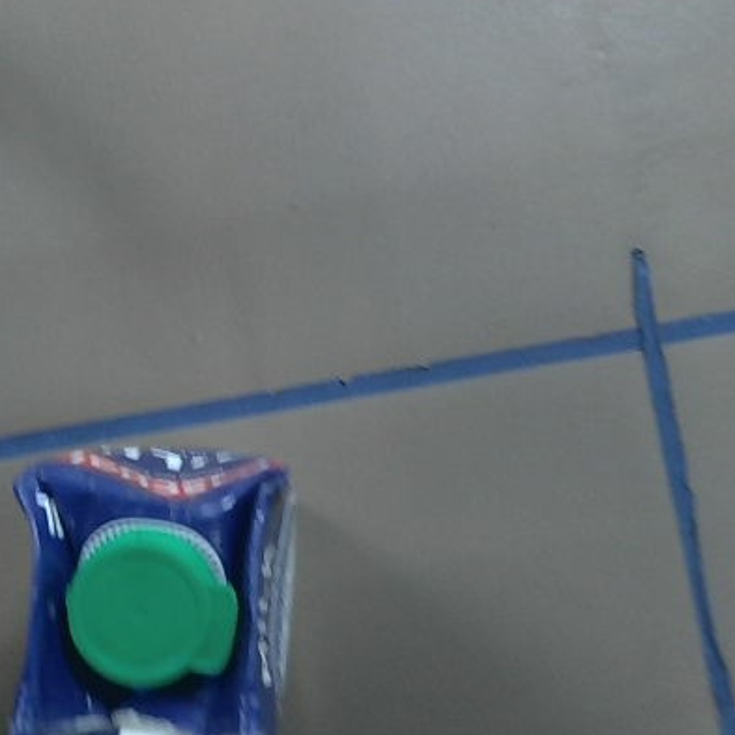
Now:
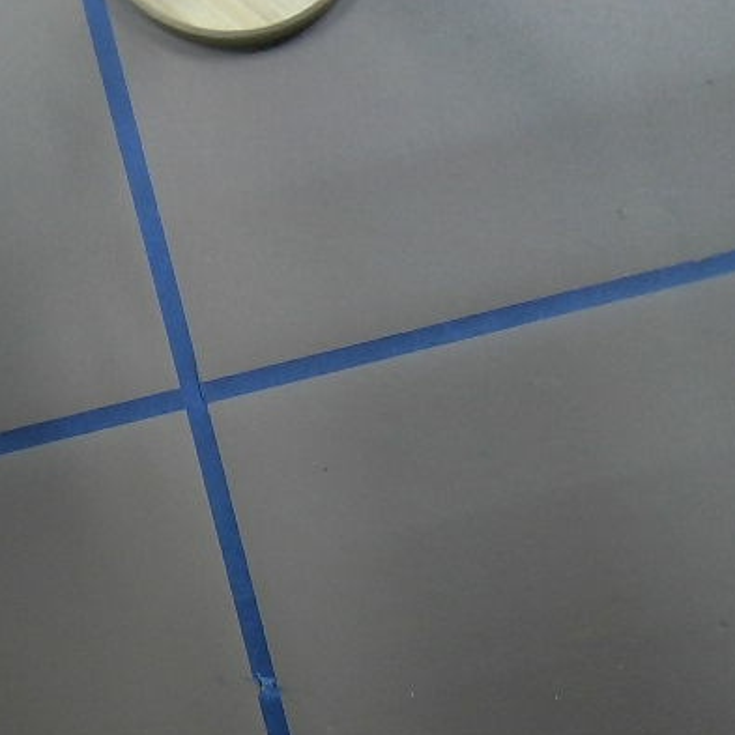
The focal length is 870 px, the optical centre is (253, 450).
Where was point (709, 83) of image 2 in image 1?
[297, 209]
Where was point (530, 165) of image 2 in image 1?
[103, 282]
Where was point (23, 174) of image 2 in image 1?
out of view
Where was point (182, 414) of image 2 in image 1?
out of view
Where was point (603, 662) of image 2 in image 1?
out of view
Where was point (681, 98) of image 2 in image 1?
[267, 223]
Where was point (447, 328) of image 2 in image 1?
[4, 444]
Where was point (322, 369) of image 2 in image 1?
out of view
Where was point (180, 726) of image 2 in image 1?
out of view
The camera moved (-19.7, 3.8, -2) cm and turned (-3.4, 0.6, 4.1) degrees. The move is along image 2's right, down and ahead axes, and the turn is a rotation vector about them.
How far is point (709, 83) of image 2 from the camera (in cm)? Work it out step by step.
In image 1: (297, 209)
Lens distortion: small
Corrected for the turn = (297, 209) rotated by (3.4, -0.6, -4.1) degrees = (269, 150)
Disparity in x = 269 - 709 = -440 px
Pixels from centre = 269 - 253 = 16 px
Depth = (focal length * move right - pixels from centre * move ahead) / disparity = (870 * (-19.7) - 16 * (-2)) / (-440) = (-17139 - (-32)) / (-440) = -17107 / (-440) = 38.9 cm
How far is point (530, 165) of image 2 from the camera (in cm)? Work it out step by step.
In image 1: (103, 282)
Lens distortion: small
Corrected for the turn = (103, 282) rotated by (3.4, -0.6, -4.1) degrees = (78, 239)
Disparity in x = 78 - 530 = -452 px
Pixels from centre = 78 - 253 = -175 px
Depth = (focal length * move right - pixels from centre * move ahead) / disparity = (870 * (-19.7) - (-175) * (-2)) / (-452) = (-17139 - 350) / (-452) = -17489 / (-452) = 38.7 cm
